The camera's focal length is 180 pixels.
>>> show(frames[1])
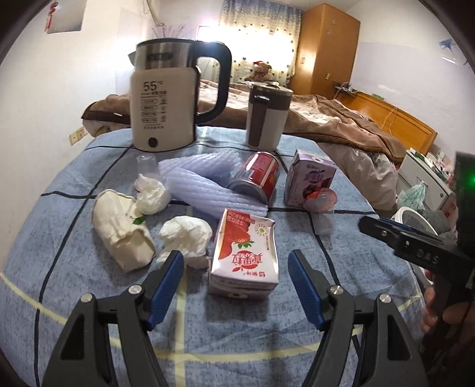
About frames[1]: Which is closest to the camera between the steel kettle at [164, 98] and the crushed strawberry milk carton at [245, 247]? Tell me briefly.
the crushed strawberry milk carton
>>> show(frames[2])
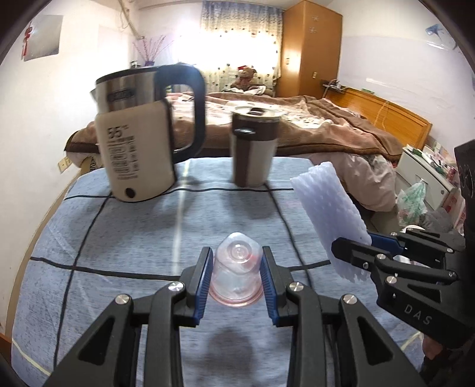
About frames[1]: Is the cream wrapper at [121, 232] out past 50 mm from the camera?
Yes.
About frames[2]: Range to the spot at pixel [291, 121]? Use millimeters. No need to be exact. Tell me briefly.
984 mm from the camera.
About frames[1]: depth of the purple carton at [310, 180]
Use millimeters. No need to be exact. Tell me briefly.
The depth is 214 mm.
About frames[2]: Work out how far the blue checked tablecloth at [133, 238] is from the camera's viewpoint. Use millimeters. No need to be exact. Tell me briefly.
The blue checked tablecloth at [133, 238] sits about 222 mm away.
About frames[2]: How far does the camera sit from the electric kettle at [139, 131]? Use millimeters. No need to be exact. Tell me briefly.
223 mm, roughly.
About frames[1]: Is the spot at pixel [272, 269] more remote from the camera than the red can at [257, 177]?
No.
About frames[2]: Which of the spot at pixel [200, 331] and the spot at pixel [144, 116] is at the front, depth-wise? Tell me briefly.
Going with the spot at pixel [200, 331].
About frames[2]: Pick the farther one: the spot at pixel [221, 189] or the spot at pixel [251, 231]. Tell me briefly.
The spot at pixel [221, 189] is the more distant one.
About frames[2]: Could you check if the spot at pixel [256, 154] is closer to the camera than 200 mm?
No.
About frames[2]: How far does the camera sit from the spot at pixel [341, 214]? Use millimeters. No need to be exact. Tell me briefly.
Close to 121 mm.
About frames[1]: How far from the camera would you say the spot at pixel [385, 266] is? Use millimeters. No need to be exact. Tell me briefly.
The spot at pixel [385, 266] sits about 171 mm away.
